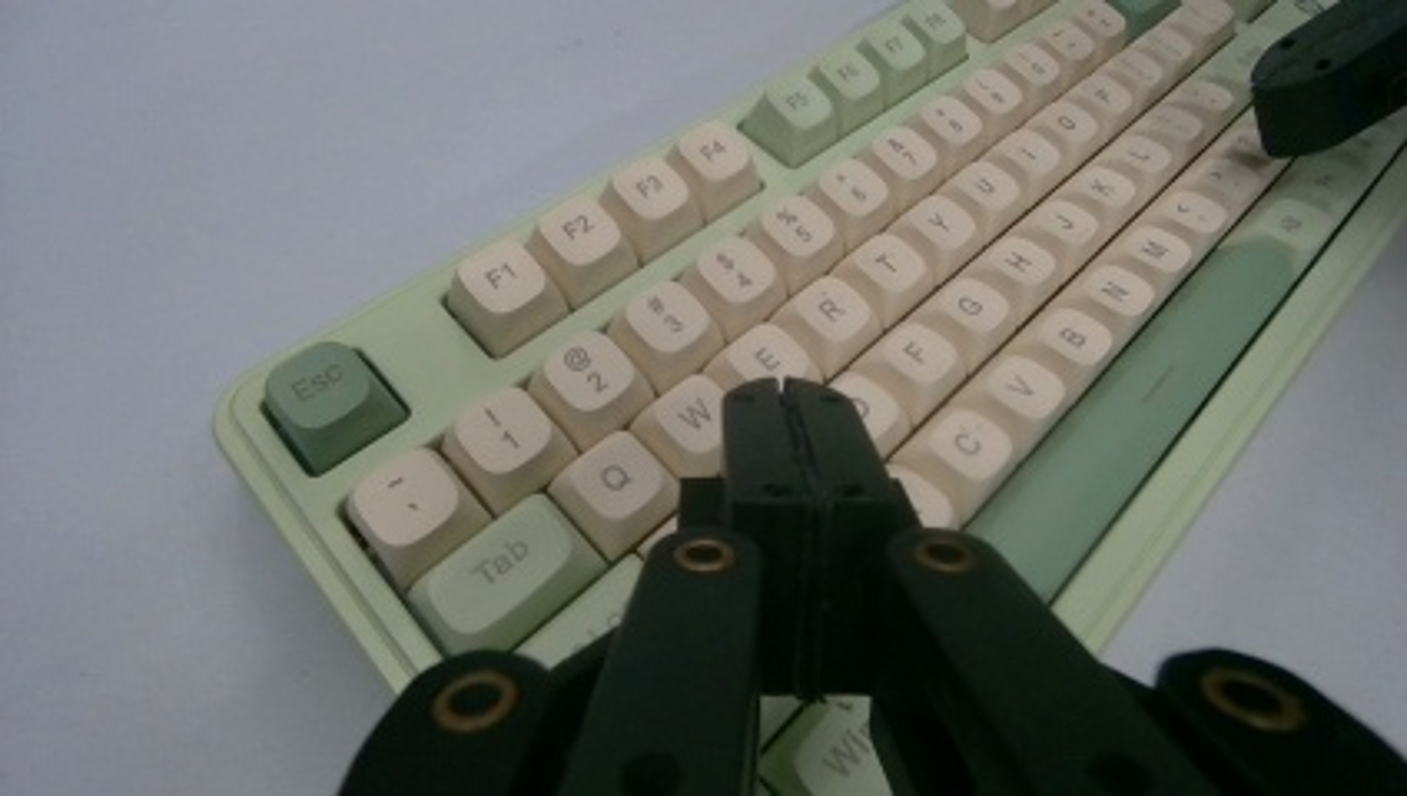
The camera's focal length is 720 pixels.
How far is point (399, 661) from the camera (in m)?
0.109
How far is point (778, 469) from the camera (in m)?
0.077
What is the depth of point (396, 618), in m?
0.112
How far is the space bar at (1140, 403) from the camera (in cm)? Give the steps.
Real size ~ 1.8 cm
Edge pixels: (1105, 372), (1176, 436)
Apparent size = sqrt((1176 - 1105)**2 + (436 - 372)**2) = 96 px
Distance from the camera = focal length * real size / apparent size = 720 * 1.8 / 96 = 13.5 cm
